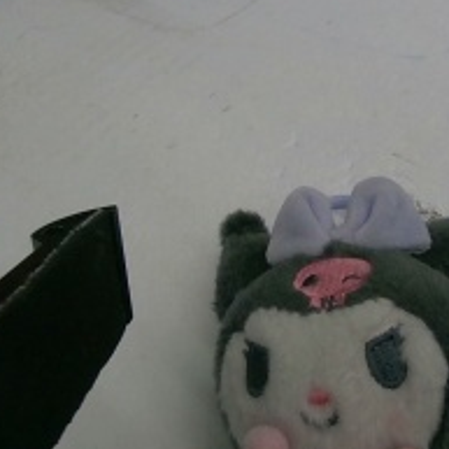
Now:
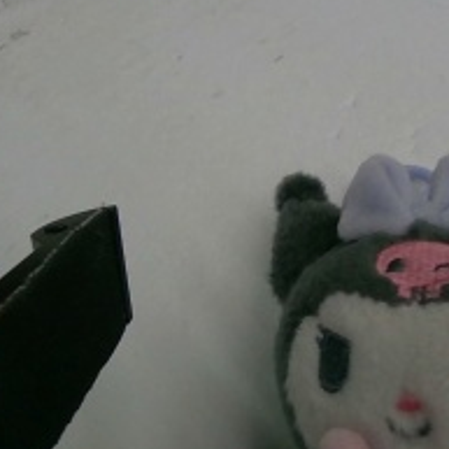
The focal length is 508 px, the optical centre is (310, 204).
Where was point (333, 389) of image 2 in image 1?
[258, 393]
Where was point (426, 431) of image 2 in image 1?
[335, 420]
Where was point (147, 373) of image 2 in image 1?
[110, 407]
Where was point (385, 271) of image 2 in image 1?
[300, 286]
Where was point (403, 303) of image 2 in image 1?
[314, 312]
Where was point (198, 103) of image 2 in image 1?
[153, 156]
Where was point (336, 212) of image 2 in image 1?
[267, 241]
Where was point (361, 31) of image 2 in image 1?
[301, 78]
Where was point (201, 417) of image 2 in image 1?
[160, 443]
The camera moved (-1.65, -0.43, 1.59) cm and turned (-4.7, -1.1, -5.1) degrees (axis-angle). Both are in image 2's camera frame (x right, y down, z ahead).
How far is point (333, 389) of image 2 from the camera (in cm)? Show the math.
Match in image 1: (258, 393)
Lens distortion: small
Without the rotation = (258, 393) rotated by (4.7, 1.1, 5.1) degrees = (255, 342)
Parallax in x = 255 - 333 = -78 px
Pixels from centre = 255 - 310 = -55 px
Depth = (focal length * move right - pixels from centre * move ahead) / parallax = (508 * (-1.65) - (-55) * 1.59) / (-78) = (-838.2 - (-87.45)) / (-78) = -750.75 / (-78) = 9.6 cm
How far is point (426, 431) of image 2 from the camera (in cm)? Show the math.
Match in image 1: (335, 420)
Lens distortion: small
Without the rotation = (335, 420) rotated by (4.7, 1.1, 5.1) degrees = (327, 374)
Parallax in x = 327 - 426 = -99 px
Pixels from centre = 327 - 310 = 17 px
Depth = (focal length * move right - pixels from centre * move ahead) / parallax = (508 * (-1.65) - 17 * 1.59) / (-99) = (-838.2 - 27.03) / (-99) = -865.23 / (-99) = 8.7 cm
